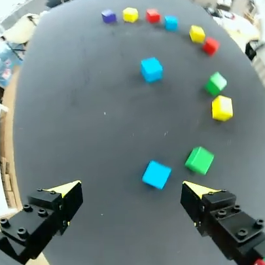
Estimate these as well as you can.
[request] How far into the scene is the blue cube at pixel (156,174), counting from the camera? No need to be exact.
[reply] about 18 cm
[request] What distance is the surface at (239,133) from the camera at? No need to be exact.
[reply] about 22 cm
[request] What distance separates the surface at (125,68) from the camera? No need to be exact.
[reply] about 26 cm
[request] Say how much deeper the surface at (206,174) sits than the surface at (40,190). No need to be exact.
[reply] about 14 cm
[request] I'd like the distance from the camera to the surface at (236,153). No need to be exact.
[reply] about 21 cm
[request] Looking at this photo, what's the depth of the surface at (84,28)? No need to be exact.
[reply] about 31 cm
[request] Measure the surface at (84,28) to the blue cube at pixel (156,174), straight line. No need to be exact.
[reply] about 43 cm
